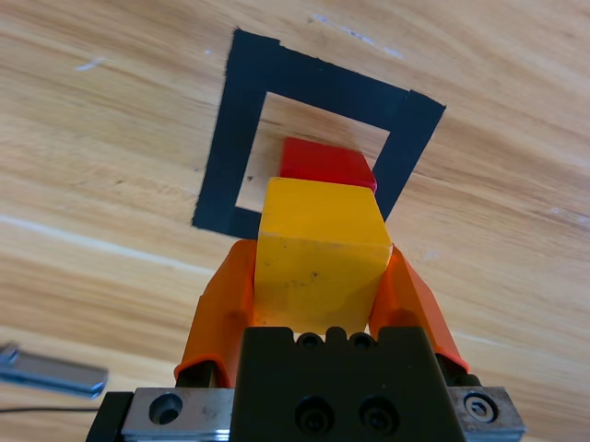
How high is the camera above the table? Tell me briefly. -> The lens's height over the table is 0.176 meters.
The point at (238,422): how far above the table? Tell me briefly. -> Measured up from the table, the point at (238,422) is at 0.139 meters.
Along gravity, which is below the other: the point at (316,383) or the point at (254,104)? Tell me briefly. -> The one that's lower is the point at (254,104).
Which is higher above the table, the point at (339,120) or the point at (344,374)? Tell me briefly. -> Of the point at (339,120) and the point at (344,374), the point at (344,374) is higher.
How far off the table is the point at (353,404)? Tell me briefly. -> Measured up from the table, the point at (353,404) is at 0.135 meters.
